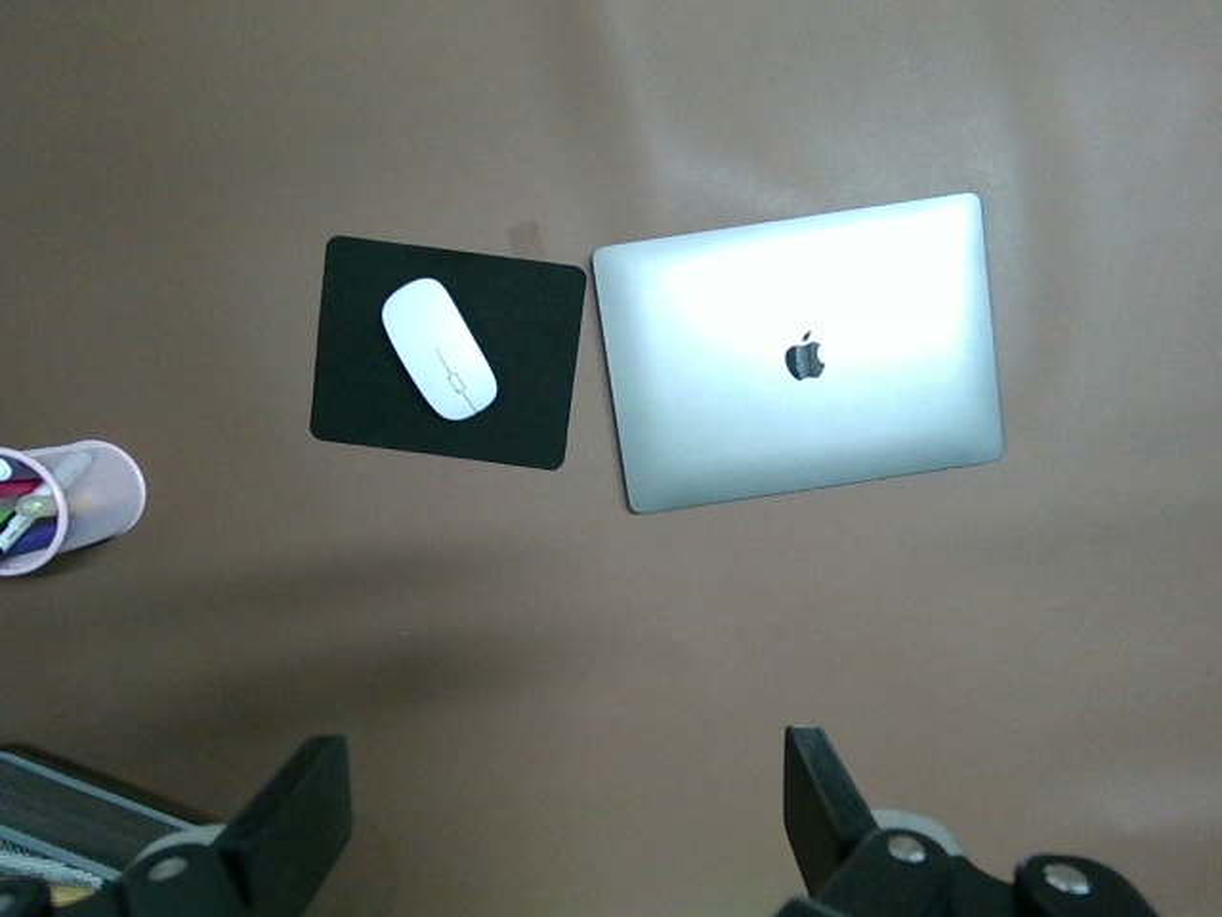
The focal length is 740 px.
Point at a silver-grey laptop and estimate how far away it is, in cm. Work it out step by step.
Location: (808, 352)
Opposite edges: (612, 381), (989, 326)
Apparent size = √((989 - 612)² + (381 - 326)²) = 381 px
Physical size ≈ 30.0 cm
Distance = focal length × physical size / apparent size = 740 × 30.0 / 381 = 58.3 cm
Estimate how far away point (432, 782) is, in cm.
62.9
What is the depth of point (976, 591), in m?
0.61
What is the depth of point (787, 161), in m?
0.57
